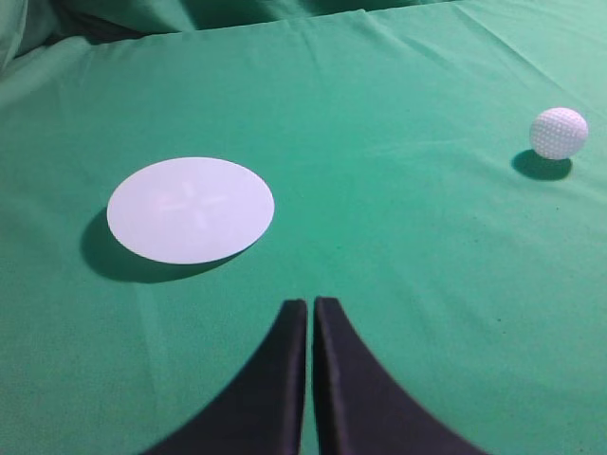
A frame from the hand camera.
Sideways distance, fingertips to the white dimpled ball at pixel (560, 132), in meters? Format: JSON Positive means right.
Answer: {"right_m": 0.188}
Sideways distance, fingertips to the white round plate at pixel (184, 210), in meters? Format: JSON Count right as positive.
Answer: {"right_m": -0.092}
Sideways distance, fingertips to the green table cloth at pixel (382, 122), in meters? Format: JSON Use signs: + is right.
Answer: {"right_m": 0.070}
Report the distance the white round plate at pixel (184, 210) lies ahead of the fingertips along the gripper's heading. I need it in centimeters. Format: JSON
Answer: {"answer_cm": 22.0}
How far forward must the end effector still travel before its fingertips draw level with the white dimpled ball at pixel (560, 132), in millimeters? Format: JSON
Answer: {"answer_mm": 251}
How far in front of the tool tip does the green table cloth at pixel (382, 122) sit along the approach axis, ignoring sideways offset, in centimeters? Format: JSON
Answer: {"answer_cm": 33.8}
